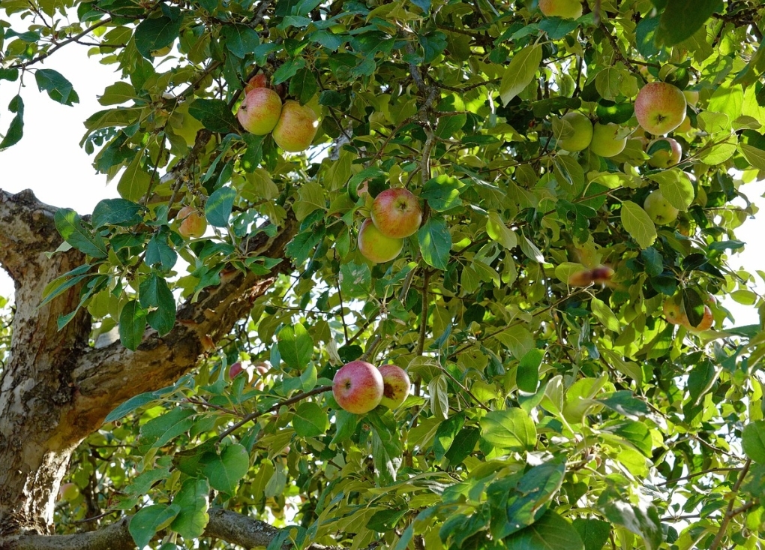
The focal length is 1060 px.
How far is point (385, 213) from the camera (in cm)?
131.2
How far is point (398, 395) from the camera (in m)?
1.342
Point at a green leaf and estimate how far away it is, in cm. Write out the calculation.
Location: (520, 72)
Opposite edges: (502, 102), (538, 44)
Span in the image = sqrt((538 - 502)**2 + (102 - 44)**2) = 68 px
Actual span ~ 8.9 cm
Depth = focal length * actual span / span in the image = 1060 * 8.9 / 68 = 138.7 cm
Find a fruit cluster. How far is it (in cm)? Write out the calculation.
Location: (277, 117)
Opposite edges: (244, 95), (313, 140)
Span in the image = sqrt((313 - 244)**2 + (140 - 95)**2) = 82 px
Actual span ~ 11.6 cm
Depth = focal length * actual span / span in the image = 1060 * 11.6 / 82 = 150.0 cm
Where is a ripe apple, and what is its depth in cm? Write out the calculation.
Location: (660, 107)
Opposite edges: (657, 82), (662, 133)
Span in the image = sqrt((662 - 657)**2 + (133 - 82)**2) = 51 px
Actual span ~ 7.2 cm
Depth = focal length * actual span / span in the image = 1060 * 7.2 / 51 = 149.6 cm
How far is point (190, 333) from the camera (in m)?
1.995
